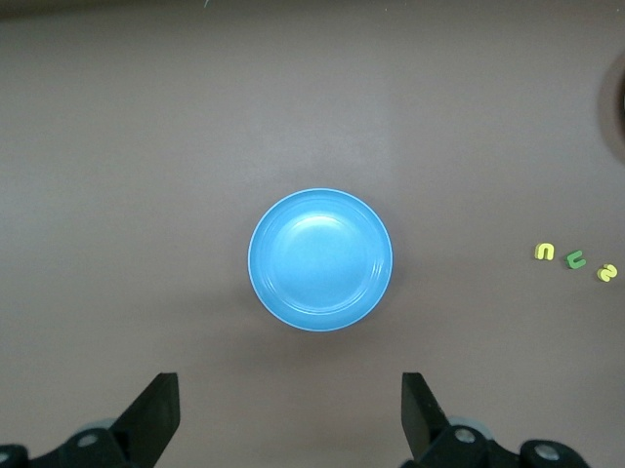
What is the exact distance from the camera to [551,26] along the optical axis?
0.529 meters

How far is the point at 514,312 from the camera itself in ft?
1.830

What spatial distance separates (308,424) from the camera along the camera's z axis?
22.00 inches

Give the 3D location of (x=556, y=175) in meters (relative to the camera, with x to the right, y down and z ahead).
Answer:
(0.350, -0.091, 0.545)

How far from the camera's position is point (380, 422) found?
1.843 ft

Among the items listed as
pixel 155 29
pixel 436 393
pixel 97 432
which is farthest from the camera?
pixel 436 393

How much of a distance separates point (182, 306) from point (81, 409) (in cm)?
21.4

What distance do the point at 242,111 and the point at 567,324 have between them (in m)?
0.570

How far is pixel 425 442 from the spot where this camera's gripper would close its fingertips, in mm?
65

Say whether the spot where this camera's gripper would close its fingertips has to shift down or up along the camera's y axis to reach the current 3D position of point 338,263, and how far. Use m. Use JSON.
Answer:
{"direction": "up", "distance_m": 0.026}

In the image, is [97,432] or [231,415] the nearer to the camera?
[97,432]

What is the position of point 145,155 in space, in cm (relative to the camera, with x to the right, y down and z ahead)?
(-23.7, -11.5, 52.4)

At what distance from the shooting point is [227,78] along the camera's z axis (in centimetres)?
52.1

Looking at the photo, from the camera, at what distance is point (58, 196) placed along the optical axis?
52.3 centimetres

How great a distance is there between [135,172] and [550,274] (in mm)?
617

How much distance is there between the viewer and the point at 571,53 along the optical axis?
1.748 feet

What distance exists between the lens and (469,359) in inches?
22.04

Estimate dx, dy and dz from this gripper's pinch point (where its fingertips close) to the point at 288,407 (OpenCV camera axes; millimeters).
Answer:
(-29, 187, 392)

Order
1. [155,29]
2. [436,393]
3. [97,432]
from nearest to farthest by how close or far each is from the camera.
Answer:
[97,432] → [155,29] → [436,393]

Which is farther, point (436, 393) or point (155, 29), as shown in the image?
point (436, 393)

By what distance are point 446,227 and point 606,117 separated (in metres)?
0.281

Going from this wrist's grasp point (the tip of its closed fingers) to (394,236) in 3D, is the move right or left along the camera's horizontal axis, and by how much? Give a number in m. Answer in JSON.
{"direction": "right", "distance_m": 0.123}

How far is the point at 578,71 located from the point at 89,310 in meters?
0.778

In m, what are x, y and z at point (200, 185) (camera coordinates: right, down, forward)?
(-0.161, -0.074, 0.529)

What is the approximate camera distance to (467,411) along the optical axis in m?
0.565

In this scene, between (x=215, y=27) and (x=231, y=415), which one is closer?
(x=215, y=27)

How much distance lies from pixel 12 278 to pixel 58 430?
23.0 cm
